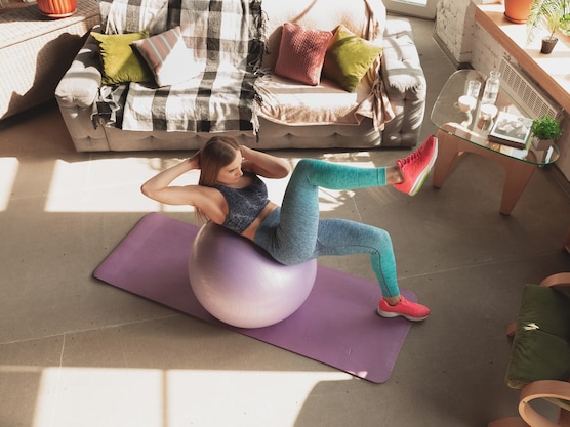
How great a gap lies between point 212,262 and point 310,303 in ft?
2.28

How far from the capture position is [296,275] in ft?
8.14

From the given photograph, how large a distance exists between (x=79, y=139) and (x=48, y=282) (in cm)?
112

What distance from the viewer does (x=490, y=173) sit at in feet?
11.9

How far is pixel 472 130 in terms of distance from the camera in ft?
10.0

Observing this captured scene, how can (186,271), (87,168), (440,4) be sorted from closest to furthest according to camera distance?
(186,271) → (87,168) → (440,4)

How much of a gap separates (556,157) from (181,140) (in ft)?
7.55

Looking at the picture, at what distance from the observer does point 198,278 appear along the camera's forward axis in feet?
8.10

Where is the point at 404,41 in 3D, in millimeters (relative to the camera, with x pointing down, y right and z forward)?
(-1216, 844, 3865)

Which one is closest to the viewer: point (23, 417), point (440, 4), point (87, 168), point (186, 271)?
point (23, 417)

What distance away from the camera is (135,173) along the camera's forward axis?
12.1ft

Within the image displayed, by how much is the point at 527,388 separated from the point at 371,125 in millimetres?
2040

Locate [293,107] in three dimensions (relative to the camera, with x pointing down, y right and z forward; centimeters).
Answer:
(-69, 6, 353)

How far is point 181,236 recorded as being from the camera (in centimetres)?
322

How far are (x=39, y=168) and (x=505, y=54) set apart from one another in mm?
3332

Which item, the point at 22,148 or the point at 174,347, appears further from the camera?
the point at 22,148

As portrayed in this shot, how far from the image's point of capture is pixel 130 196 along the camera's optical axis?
11.5 feet

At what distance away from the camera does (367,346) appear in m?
2.67

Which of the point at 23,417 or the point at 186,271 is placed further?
the point at 186,271

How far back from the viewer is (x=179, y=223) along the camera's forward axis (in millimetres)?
3296

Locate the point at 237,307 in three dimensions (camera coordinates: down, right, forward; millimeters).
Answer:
(423, -214, 2467)

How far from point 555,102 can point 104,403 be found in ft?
10.0

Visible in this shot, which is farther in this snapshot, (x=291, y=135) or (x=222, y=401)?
(x=291, y=135)
